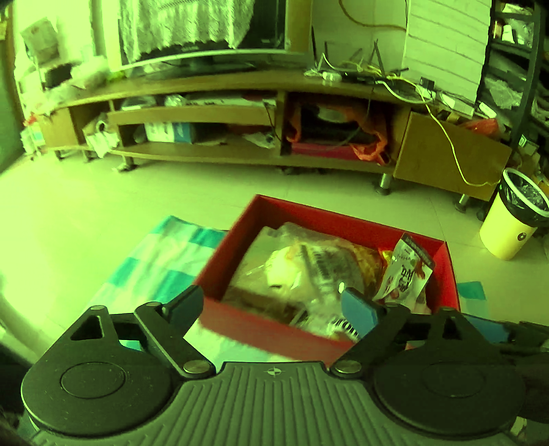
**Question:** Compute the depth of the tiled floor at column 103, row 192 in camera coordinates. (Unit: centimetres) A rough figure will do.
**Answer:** 94 centimetres.

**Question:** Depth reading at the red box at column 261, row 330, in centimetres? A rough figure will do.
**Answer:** 23 centimetres.

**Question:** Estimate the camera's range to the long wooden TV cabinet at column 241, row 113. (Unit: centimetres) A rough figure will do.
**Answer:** 73 centimetres.

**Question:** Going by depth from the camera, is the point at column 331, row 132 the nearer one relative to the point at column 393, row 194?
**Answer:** Yes.

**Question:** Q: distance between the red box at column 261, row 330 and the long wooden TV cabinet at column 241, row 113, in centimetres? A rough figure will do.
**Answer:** 68 centimetres.

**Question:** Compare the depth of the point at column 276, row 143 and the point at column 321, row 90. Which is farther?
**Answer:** The point at column 276, row 143.

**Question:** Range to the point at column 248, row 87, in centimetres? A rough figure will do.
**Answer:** 70 centimetres.

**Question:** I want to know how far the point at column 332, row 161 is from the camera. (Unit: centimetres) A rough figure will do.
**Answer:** 83 centimetres.

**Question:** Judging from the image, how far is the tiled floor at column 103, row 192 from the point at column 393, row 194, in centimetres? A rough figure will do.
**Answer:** 122 centimetres.

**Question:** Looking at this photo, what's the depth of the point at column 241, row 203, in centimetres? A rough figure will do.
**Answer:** 87 centimetres.

